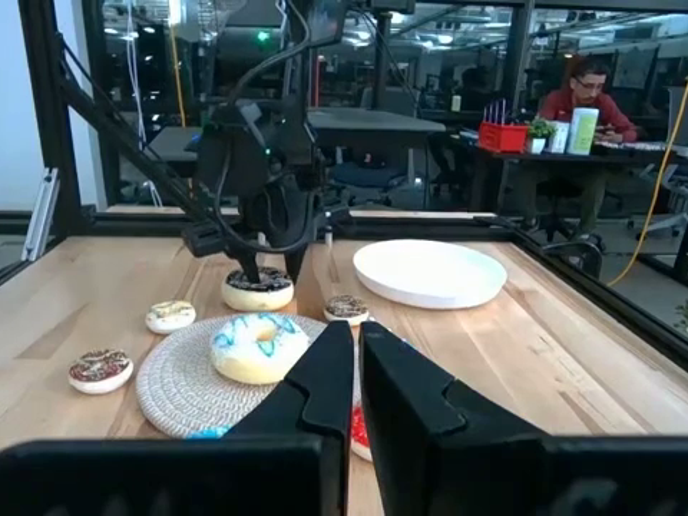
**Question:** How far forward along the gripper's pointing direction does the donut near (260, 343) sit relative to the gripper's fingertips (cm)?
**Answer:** 23.9 cm

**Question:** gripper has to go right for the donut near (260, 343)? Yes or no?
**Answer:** No

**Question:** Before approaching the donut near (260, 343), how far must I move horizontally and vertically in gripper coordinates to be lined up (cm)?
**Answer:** 5.7 cm left; 14.3 cm down

